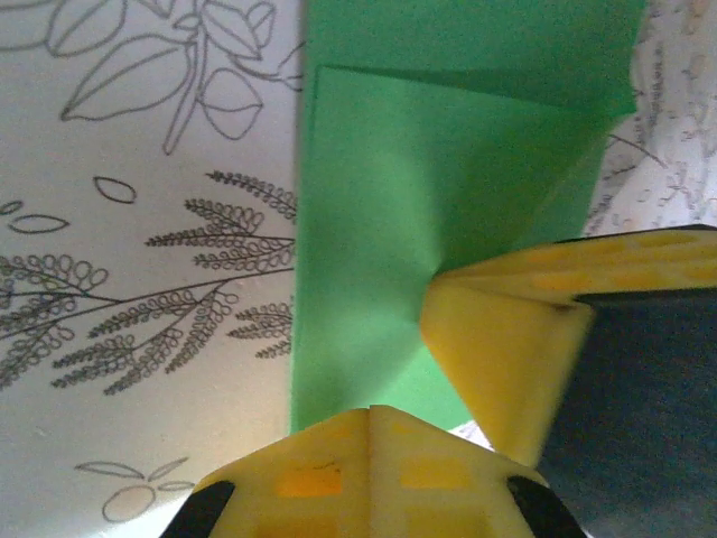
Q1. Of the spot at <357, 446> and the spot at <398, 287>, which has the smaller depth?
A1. The spot at <357, 446>

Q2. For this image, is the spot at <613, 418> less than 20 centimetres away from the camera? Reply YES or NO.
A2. YES

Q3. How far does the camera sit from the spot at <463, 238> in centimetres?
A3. 10.2 centimetres

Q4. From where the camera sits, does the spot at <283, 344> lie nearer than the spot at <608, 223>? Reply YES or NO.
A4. YES

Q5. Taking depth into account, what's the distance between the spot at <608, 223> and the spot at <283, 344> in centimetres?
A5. 11.5 centimetres

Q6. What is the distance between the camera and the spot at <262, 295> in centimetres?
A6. 8.0 centimetres

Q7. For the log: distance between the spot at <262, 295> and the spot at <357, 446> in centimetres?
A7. 3.1 centimetres

